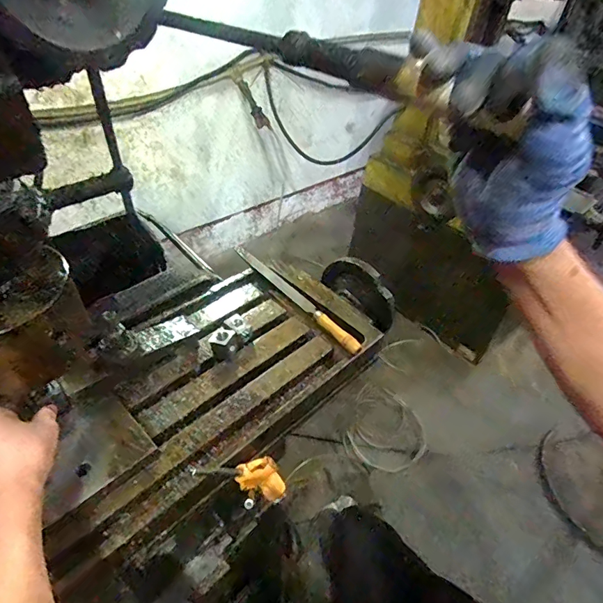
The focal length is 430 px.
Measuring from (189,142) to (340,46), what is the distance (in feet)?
2.859

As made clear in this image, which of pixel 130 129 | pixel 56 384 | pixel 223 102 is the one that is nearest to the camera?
pixel 56 384

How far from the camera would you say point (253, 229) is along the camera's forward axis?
222.1 cm

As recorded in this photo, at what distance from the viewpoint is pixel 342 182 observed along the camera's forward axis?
2.475 m

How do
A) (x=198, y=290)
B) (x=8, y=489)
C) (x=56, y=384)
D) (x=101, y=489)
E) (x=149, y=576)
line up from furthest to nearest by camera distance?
(x=198, y=290) > (x=149, y=576) > (x=56, y=384) > (x=101, y=489) > (x=8, y=489)

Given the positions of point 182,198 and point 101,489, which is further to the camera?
point 182,198

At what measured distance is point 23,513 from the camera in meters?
0.320

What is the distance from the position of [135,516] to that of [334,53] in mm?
2091

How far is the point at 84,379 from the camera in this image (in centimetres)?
47.5

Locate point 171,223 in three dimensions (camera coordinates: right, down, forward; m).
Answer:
(-0.569, -0.343, 1.875)

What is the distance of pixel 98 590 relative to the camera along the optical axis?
1.579 feet

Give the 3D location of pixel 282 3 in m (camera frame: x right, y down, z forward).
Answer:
(-0.083, -1.299, 1.863)

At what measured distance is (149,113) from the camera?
5.063 ft

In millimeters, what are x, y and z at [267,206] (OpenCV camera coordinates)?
(-174, -490, 2206)

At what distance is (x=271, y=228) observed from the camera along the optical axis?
7.543ft

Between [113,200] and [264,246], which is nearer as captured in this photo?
[113,200]

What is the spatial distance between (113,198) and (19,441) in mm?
1400

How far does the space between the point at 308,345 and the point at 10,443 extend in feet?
1.125

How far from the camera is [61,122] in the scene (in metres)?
1.366

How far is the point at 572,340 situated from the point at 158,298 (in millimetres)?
500

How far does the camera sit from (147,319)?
1.923ft

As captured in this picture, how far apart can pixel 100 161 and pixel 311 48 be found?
1.149 metres
